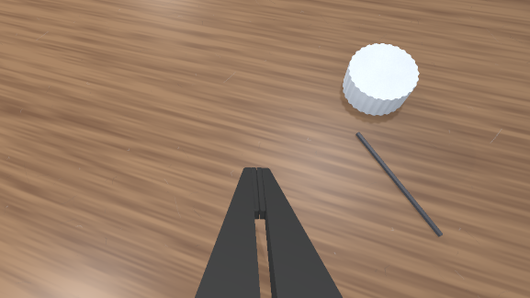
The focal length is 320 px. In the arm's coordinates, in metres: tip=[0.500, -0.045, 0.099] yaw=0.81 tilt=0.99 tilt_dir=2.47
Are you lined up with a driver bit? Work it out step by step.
Driver bit: pixel (400, 185)
Where the gripper would land if lowered vertically: (263, 197)
Gap right in the picture ≈ 0.081 m
Gap up in the picture ≈ 0.005 m
Picture right, in the arm's axes = (cos(yaw), sin(yaw)) = (cos(0.81), sin(0.81)) = (0.689, 0.724)
Picture up, in the arm's axes = (-sin(yaw), cos(yaw)) = (-0.724, 0.689)
Move = gap right × picture right + gap up × picture up = 0.081 × (0.689, 0.724) + 0.005 × (-0.724, 0.689) = (0.052, 0.062) m
Target = tip + move = (0.500, -0.045) + (0.052, 0.062) = (0.552, 0.017) m
Length of the move = √(0.052² + 0.062²) = 0.081 m
Lined up (within 0.02 m)? 0.081 ≥ 0.02, so no
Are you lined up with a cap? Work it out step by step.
Cap: pixel (379, 78)
Where the gripper would land if lowered vertically: (263, 197)
Gap right in the picture ≈ 0.074 m
Gap up in the picture ≈ 0.067 m
Picture right, in the arm's axes = (cos(yaw), sin(yaw)) = (cos(0.81), sin(0.81)) = (0.689, 0.724)
Picture up, in the arm's axes = (-sin(yaw), cos(yaw)) = (-0.724, 0.689)
Move = gap right × picture right + gap up × picture up = 0.074 × (0.689, 0.724) + 0.067 × (-0.724, 0.689) = (0.002, 0.100) m
Target = tip + move = (0.500, -0.045) + (0.002, 0.100) = (0.502, 0.055) m
Length of the move = √(0.002² + 0.100²) = 0.100 m
Lined up (within 0.02 m)? 0.100 ≥ 0.02, so no
